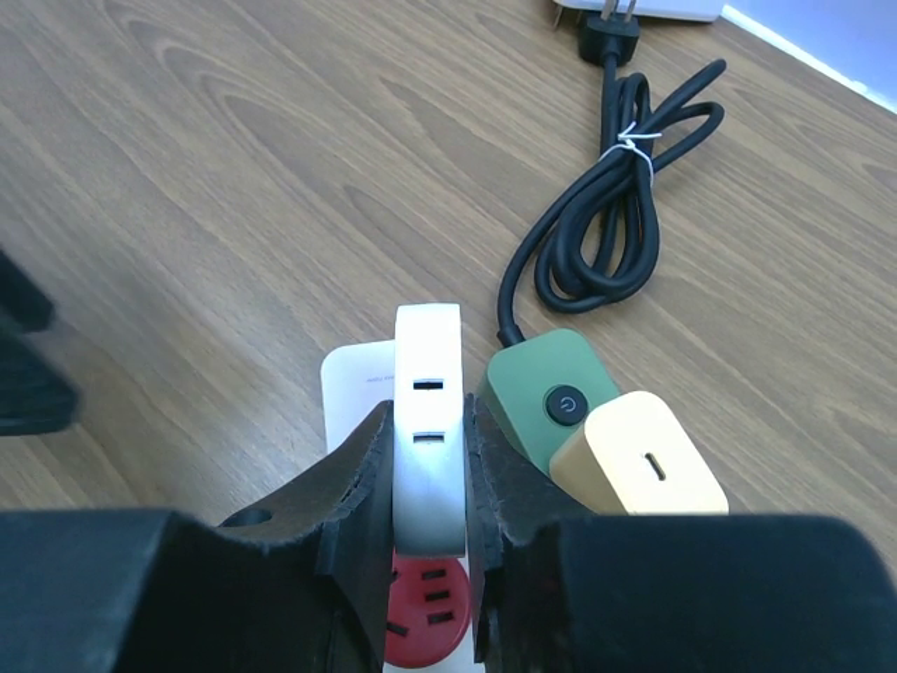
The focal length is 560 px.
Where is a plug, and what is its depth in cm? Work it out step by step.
Position in the image: (608, 31)
Endpoints: (579, 33), (639, 33)
Span in the image = 639 - 579 = 60 px
Physical span ~ 3.6 cm
Depth = focal length * physical span / span in the image = 560 * 3.6 / 60 = 33.6 cm
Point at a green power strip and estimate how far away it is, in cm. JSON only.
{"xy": [543, 384], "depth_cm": 21.1}
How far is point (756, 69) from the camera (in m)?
0.36
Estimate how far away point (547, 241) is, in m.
0.26
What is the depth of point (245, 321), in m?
0.24
